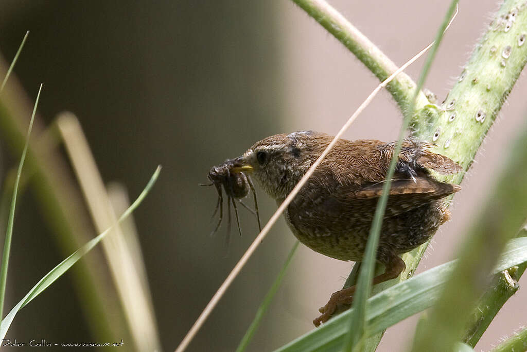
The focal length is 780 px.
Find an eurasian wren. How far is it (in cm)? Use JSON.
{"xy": [352, 196], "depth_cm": 26.9}
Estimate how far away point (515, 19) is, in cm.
29.4
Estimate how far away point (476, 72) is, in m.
0.29
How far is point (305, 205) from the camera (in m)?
0.28
